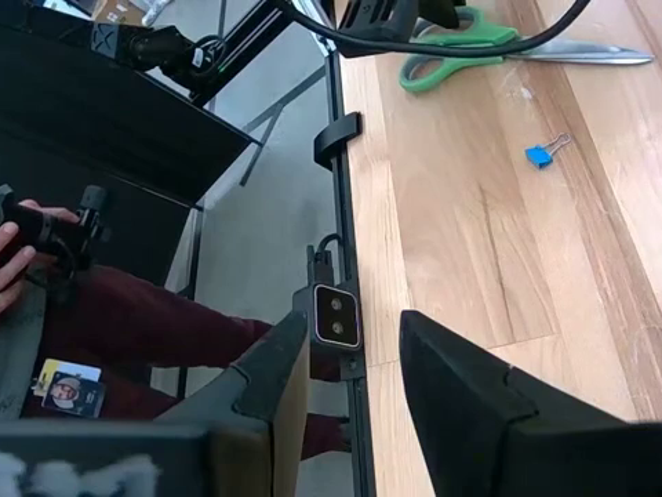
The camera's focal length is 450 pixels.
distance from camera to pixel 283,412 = 6.6 centimeters.
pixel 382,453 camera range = 30.3 centimeters.
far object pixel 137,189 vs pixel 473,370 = Pixel 137,189.
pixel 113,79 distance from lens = 171.1 centimeters.
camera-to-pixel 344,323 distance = 33.0 centimeters.
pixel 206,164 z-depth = 224.2 centimeters.
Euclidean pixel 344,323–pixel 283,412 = 26.7 centimeters.
